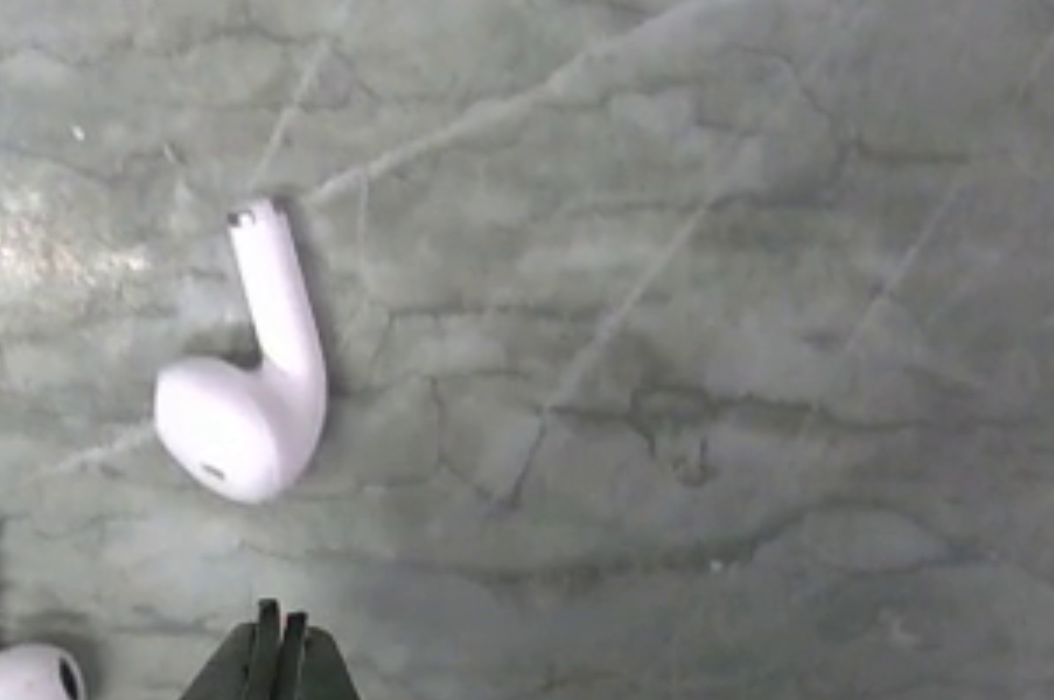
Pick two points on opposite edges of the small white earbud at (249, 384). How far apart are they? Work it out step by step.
Real size: about 2.6 cm
Endpoints: (205, 484), (301, 269)
Size in the image = sqrt((301 - 205)^2 + (484 - 269)^2) = 235 px
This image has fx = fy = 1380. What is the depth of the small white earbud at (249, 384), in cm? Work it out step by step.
Depth = focal length * real size / size in the image = 1380 * 2.6 / 235 = 15.3 cm
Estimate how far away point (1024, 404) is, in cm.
14.9
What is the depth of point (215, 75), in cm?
14.2
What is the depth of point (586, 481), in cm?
15.7
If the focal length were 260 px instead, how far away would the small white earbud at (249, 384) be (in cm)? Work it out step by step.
Depth = focal length * real size / size in the image = 260 * 2.6 / 235 = 2.9 cm
